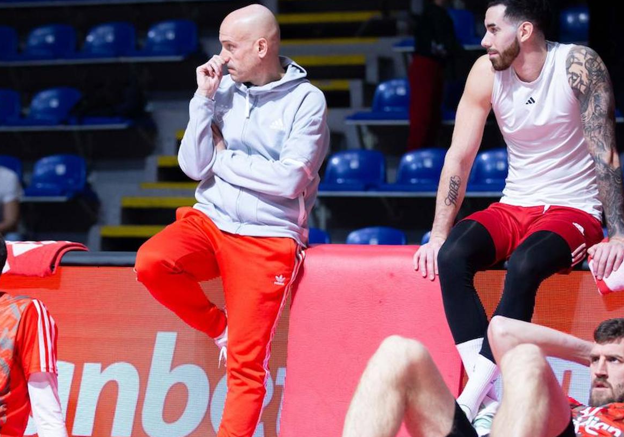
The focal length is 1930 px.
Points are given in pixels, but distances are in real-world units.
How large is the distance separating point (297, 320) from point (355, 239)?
4.80 metres

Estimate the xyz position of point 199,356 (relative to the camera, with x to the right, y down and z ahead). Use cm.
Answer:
(-48, 59, 816)

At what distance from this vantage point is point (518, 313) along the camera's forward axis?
6.59m

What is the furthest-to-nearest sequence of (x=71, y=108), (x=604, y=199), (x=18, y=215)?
1. (x=71, y=108)
2. (x=18, y=215)
3. (x=604, y=199)

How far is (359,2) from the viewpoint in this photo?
1814cm

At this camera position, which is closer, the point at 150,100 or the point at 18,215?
the point at 18,215

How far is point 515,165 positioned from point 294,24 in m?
10.5

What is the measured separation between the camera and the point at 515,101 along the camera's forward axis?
24.5 ft

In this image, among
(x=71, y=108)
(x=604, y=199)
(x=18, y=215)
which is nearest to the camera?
(x=604, y=199)

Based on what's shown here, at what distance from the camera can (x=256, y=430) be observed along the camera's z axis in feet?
25.7

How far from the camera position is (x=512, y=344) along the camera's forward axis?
18.8 feet

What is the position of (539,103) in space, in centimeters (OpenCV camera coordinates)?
(87, -44, 737)

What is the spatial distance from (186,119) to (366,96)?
5.20 feet

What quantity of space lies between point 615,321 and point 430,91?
831 centimetres

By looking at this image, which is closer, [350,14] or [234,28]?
[234,28]

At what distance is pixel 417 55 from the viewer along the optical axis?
48.4 feet

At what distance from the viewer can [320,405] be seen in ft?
24.8

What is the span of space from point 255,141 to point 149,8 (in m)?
11.4

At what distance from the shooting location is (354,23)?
17810 millimetres

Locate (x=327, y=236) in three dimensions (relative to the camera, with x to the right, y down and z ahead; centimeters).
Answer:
(10, 12, 1271)

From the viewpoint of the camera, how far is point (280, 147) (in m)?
7.62

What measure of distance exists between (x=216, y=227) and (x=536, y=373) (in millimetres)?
2870
